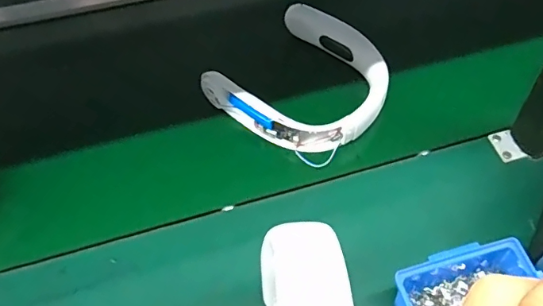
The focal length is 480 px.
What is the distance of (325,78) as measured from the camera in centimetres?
72.7

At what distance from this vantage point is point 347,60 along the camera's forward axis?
654 millimetres

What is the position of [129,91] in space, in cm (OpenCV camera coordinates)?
(-41.3, -18.7, 143.6)

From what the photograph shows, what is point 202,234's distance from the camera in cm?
52.7

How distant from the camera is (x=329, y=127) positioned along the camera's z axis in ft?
1.845

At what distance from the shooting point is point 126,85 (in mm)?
1432

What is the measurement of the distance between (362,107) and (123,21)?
909mm

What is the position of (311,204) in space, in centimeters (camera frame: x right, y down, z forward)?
(4.8, 5.7, 55.2)

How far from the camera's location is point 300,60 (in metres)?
0.732

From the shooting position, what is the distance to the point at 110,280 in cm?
51.1

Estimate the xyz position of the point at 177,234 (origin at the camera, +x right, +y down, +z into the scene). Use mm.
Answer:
(-98, 84, 530)

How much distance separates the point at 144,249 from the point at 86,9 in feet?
1.539

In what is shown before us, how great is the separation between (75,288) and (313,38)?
42.6 centimetres

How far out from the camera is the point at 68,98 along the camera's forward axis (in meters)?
1.383

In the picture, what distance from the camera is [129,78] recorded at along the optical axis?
1424 mm
